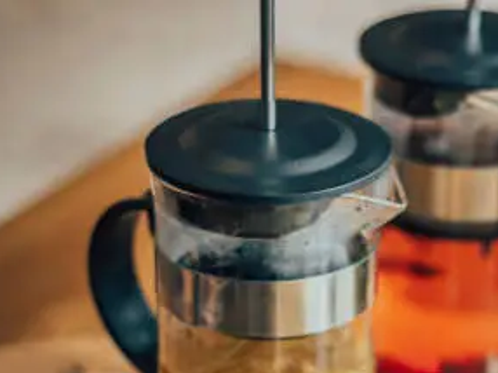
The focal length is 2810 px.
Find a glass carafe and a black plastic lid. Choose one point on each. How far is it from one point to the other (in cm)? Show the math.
Glass carafe: pixel (251, 325), depth ≈ 92.0 cm
Black plastic lid: pixel (267, 155), depth ≈ 90.5 cm
Offset in the image plane ≈ 5.5 cm
Depth offset = 92.0 − 90.5 = 1.5 cm
Straight-line distance = √(offset in the image plane² + depth offset²) = √(5.5² + 1.5²) = 5.7 cm
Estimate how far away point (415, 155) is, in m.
1.021
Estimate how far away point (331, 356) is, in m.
0.948
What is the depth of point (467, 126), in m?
1.016
